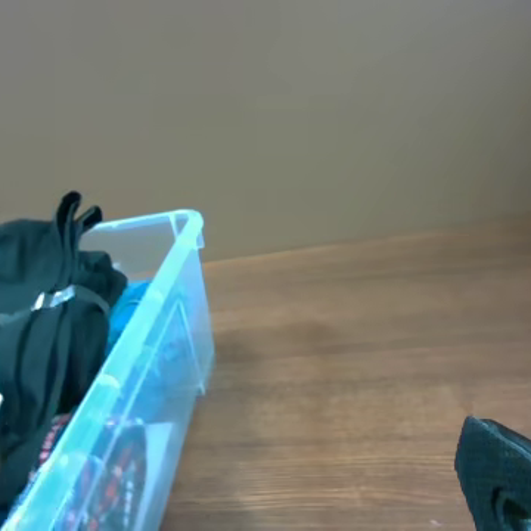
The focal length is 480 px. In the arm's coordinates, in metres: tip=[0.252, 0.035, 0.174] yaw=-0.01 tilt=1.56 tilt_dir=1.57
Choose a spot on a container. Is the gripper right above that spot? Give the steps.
Container: pixel (117, 450)
Spot straight below the gripper: below the picture
Offset right in the picture ≈ -0.087 m
Offset up in the picture ≈ 0.109 m
Picture right, in the arm's axes = (cos(yaw), sin(yaw)) = (cos(-0.01), sin(-0.01)) = (1.000, -0.010)
Picture up, in the arm's axes = (-sin(yaw), cos(yaw)) = (0.010, 1.000)
Move = offset right × picture right + offset up × picture up = -0.087 × (1.000, -0.010) + 0.109 × (0.010, 1.000) = (-0.086, 0.110) m
New position = tip + move = (0.252, 0.035) + (-0.086, 0.110) = (0.166, 0.145) m
Length of the move = √((-0.086)² + 0.110²) = 0.140 m
Lined up (within 0.02 m)? 0.140 ≥ 0.02, so no
